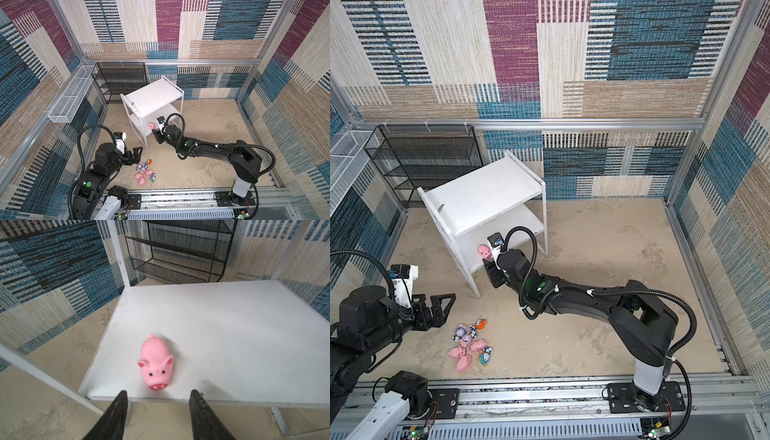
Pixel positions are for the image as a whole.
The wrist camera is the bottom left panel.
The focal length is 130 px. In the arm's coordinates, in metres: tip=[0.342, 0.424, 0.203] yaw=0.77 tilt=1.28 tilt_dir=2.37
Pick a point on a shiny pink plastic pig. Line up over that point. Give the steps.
Shiny pink plastic pig: at (155, 364)
Spot straight below the gripper: (159, 408)
Error right in the image ≈ -0.002 m
Error up in the image ≈ 0.027 m
Image right, in the arm's axes = (cos(yaw), sin(yaw)) = (cos(0.77), sin(0.77)) = (0.718, 0.696)
Image up, in the arm's axes = (-sin(yaw), cos(yaw)) = (-0.696, 0.718)
Move = error right × image right + error up × image up = -0.002 × (0.718, 0.696) + 0.027 × (-0.696, 0.718) = (-0.020, 0.018) m
New position = tip + move = (0.342, 0.424) + (-0.020, 0.018) = (0.322, 0.442) m
Distance to move = √((-0.020)² + 0.018²) = 0.027 m
Lined up to begin with (within 0.02 m)? 0.027 ≥ 0.02, so no
